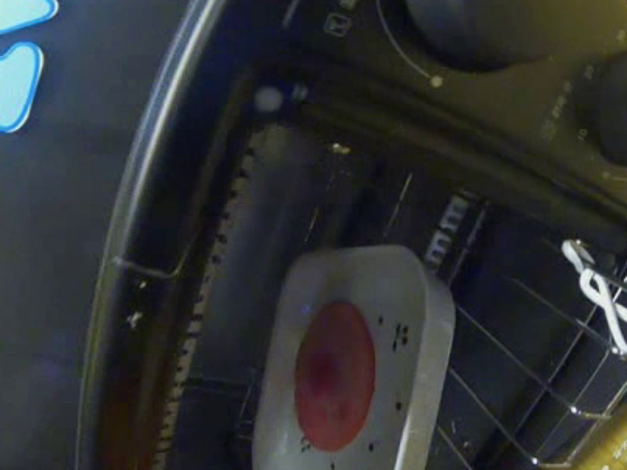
is point (44, 330) further away than 48 in from cam
[A] Yes [B] No
Answer: [B] No
What is the true 3D distance from point (44, 330) to point (162, 287)?
[A] 63.6 in [B] 108.3 in [C] 37.3 in [D] 21.9 in
Answer: [D] 21.9 in
I'd like to know which is nearer the camera: point (137, 61) or point (316, 389).
[A] point (316, 389) [B] point (137, 61)
Answer: [A] point (316, 389)
Compute the depth of point (162, 287) in camera coordinates.
[A] 4.0 in [B] 7.2 in
Answer: [A] 4.0 in
